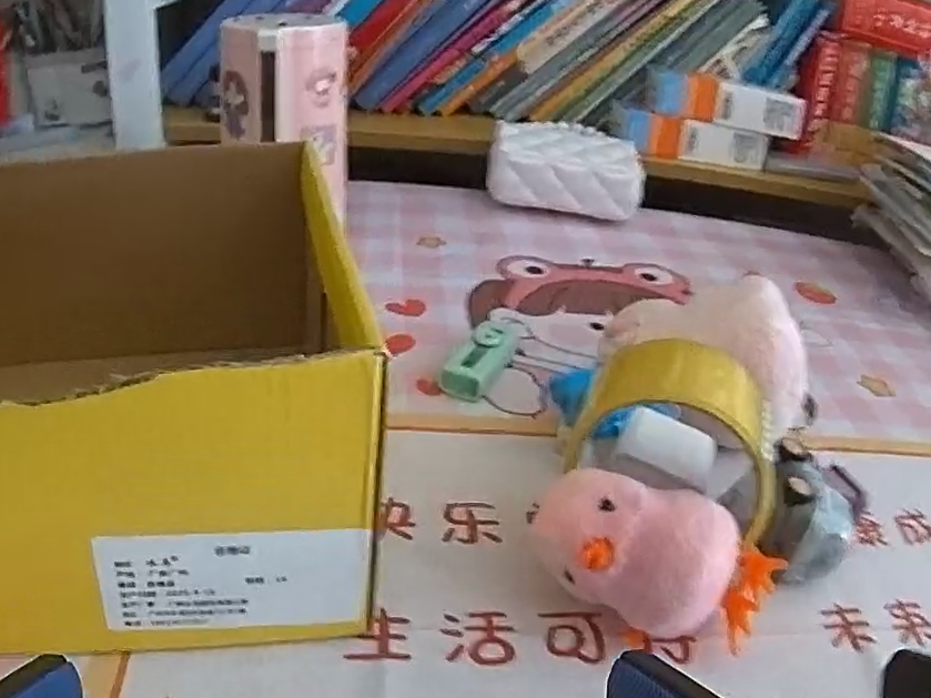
Q1. If I poke the yellow tape roll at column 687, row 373 on its right side, will it slide toward the centre of the photo?
A1. Yes

Q2. If the photo were flipped horizontally, which side would the yellow tape roll be on, left or right?
A2. Left

